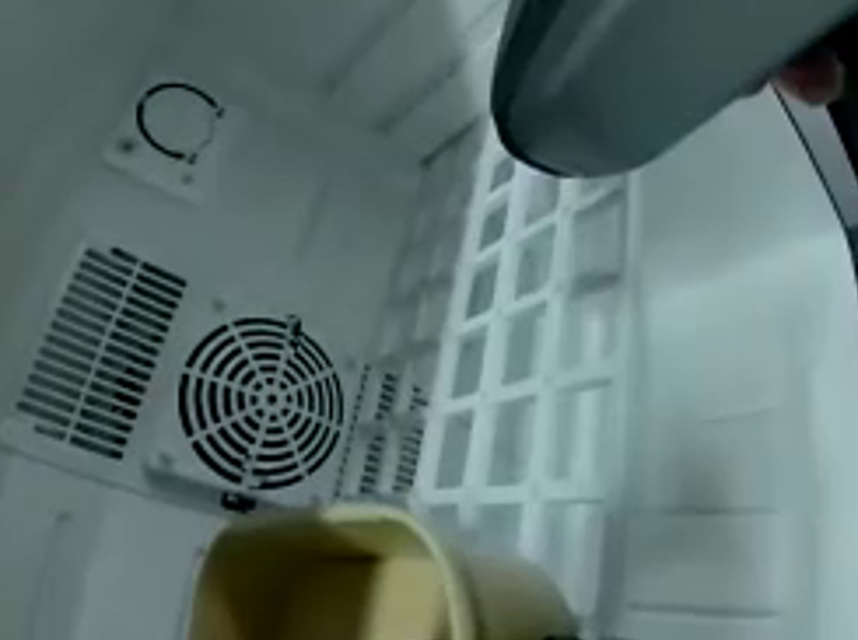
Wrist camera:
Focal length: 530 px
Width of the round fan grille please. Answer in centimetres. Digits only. 7.8
